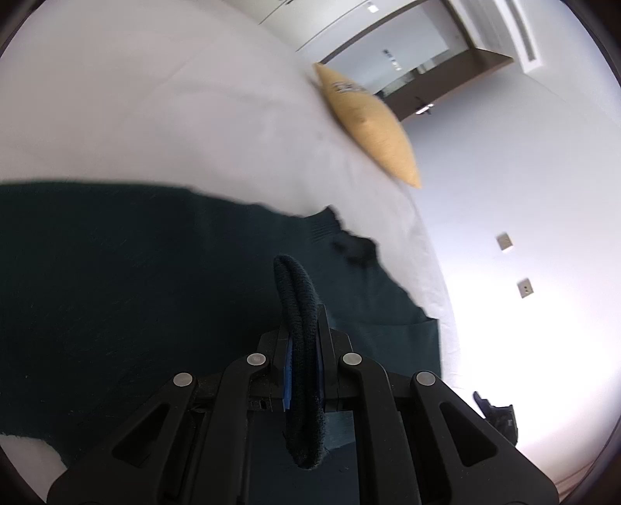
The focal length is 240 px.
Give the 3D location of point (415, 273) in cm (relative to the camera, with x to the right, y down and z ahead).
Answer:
(28.3, 5.4, 56.7)

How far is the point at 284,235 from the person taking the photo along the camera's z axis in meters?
0.23

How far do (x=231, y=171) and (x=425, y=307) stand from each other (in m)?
0.52

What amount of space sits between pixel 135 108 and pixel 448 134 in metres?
2.43

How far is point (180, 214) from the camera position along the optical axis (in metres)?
0.16

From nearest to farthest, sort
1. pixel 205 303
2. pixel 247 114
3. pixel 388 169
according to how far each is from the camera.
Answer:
pixel 205 303 → pixel 247 114 → pixel 388 169

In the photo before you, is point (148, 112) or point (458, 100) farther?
point (458, 100)

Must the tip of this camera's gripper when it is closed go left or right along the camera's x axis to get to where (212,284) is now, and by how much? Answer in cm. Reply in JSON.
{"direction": "left", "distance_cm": 6.7}

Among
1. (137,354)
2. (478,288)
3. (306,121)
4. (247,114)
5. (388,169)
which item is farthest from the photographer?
(478,288)

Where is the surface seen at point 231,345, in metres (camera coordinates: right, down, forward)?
(-0.052, 0.066, 0.156)

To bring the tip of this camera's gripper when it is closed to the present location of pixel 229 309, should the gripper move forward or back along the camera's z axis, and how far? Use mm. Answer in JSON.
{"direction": "forward", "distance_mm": 34}

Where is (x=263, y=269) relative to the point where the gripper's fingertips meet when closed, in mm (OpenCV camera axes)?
(-35, -21, 68)

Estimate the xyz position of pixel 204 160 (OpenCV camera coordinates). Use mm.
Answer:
(-102, -93, 215)

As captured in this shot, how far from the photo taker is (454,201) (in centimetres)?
164.6

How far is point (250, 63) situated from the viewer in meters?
0.41

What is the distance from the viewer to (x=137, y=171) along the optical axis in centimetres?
15.2

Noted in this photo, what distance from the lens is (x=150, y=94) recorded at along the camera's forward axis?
18.2cm

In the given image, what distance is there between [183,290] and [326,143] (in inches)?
17.74

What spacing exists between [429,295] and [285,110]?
1.866 ft

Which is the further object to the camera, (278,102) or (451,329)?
(451,329)

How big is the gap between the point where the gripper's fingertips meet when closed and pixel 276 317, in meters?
0.07

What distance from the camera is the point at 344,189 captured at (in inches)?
17.42

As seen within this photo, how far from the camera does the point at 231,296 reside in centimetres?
17.0

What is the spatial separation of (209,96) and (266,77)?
25.8 centimetres

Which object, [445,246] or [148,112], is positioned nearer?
[148,112]

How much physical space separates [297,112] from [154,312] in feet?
1.58

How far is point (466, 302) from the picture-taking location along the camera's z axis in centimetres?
137.3
